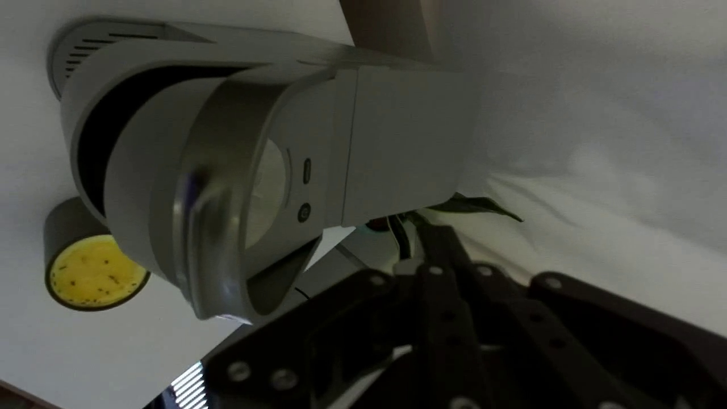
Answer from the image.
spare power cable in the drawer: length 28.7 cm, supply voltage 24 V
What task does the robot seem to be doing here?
It seems to be working with a grey countertop appliance, possibly a coffee maker, though the exact step isn't clear.
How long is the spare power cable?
The spare power cable is 28.7 cm long.
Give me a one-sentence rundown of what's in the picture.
A dark gripper is near a grey appliance with a shiny curved handle on a white surface, with a small round container with a speckled yellow inside or top next to it.
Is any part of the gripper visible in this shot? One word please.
Yes
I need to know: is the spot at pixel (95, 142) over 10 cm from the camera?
yes
